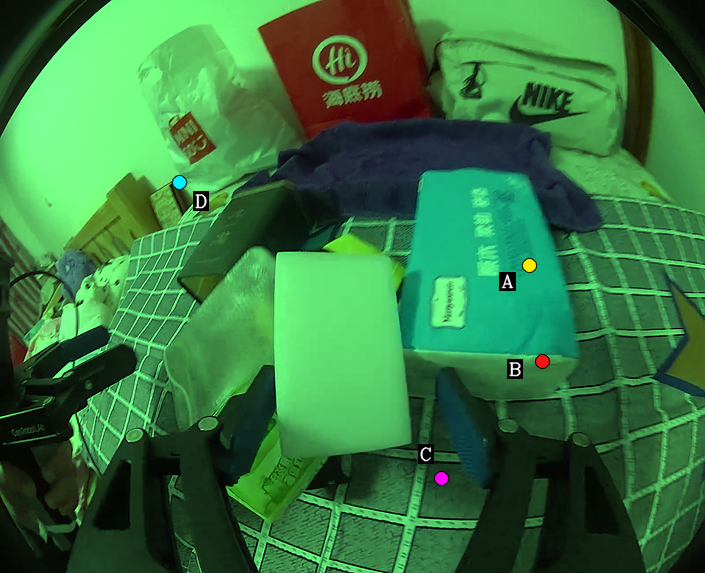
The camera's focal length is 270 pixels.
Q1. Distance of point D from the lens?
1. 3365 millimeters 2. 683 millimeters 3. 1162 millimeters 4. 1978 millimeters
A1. 2

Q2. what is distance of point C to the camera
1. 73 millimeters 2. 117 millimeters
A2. 2

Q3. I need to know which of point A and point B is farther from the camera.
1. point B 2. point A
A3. 2

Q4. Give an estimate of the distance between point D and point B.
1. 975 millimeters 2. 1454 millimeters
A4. 1

